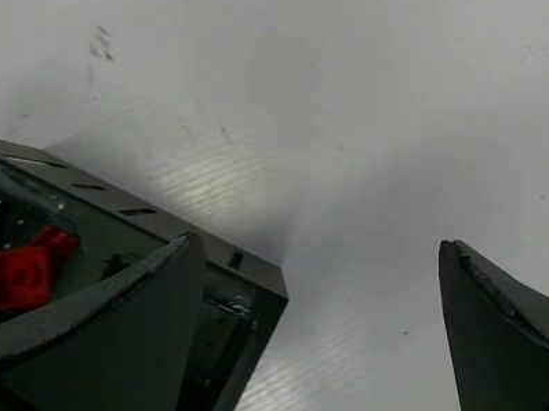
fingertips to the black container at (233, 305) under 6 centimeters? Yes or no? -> no
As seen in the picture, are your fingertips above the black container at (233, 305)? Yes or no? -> yes
